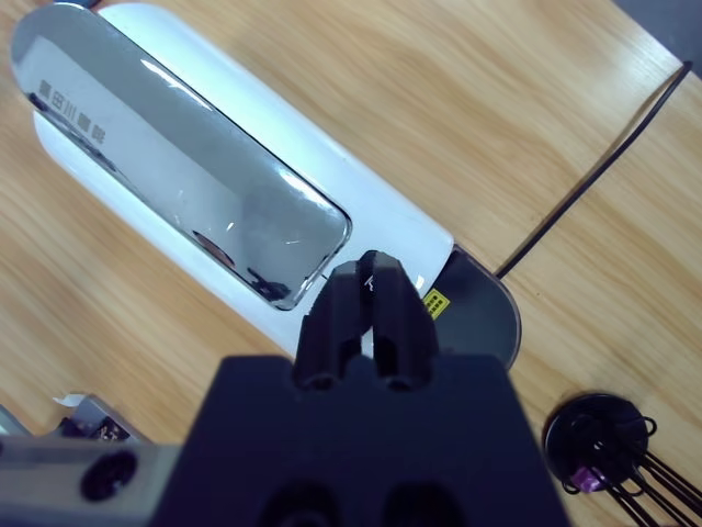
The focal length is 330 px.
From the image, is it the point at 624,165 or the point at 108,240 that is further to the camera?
the point at 108,240

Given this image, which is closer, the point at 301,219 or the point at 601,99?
the point at 301,219

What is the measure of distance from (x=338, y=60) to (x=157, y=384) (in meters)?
0.412

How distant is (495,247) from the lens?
13.46 inches

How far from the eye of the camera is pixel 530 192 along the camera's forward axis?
335 mm

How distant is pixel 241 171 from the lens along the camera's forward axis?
0.133 meters

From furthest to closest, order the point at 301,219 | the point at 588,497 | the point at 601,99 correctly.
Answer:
the point at 588,497 → the point at 601,99 → the point at 301,219

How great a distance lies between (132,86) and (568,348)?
41.1cm

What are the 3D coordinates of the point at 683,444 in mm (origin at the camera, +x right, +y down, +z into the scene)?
(358, 183, 345)

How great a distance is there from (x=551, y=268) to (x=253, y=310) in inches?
12.35

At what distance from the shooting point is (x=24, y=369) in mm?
388

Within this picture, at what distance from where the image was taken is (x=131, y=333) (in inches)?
14.77

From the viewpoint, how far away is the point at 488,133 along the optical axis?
33.4 cm

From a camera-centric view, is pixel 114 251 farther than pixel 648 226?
Yes

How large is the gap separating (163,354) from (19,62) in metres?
0.312

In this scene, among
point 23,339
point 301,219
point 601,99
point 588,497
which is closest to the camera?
point 301,219

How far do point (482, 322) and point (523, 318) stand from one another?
19.6 cm

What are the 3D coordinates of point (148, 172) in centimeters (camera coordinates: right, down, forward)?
(-8.9, -4.5, 13.7)

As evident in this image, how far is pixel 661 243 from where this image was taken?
1.084 feet

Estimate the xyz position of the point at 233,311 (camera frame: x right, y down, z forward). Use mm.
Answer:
(-143, 36, 367)

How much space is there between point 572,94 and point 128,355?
0.559 meters

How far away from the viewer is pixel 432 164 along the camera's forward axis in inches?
13.41

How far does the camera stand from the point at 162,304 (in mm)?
370
